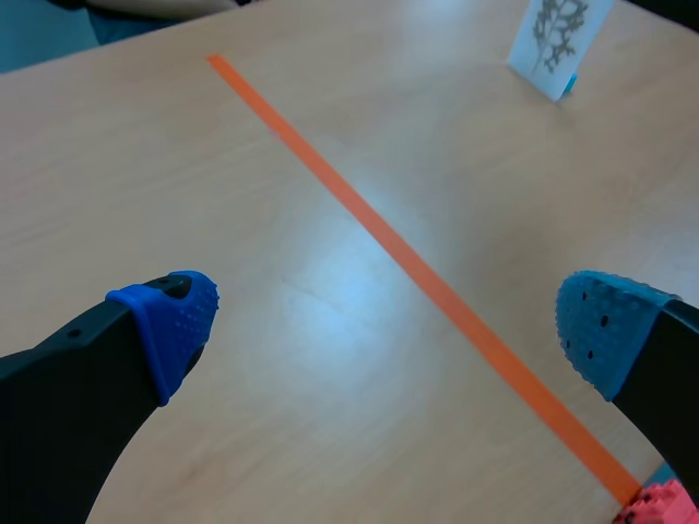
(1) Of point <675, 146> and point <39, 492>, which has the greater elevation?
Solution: Point <39, 492>.
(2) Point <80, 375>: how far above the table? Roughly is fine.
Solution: 22 centimeters.
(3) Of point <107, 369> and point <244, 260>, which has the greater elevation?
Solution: Point <107, 369>.
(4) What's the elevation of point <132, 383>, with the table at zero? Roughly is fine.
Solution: 21 centimeters.
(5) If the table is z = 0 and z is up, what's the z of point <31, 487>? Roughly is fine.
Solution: 22 centimeters.
